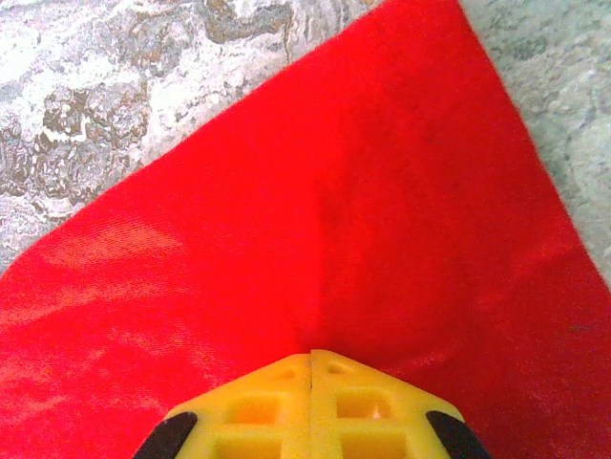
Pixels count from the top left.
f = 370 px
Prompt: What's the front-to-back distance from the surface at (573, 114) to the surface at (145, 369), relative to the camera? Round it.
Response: about 0.05 metres

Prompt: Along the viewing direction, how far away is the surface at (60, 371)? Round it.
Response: about 0.14 metres

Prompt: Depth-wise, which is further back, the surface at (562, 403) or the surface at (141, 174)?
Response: the surface at (141, 174)

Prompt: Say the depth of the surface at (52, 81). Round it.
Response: about 0.13 metres

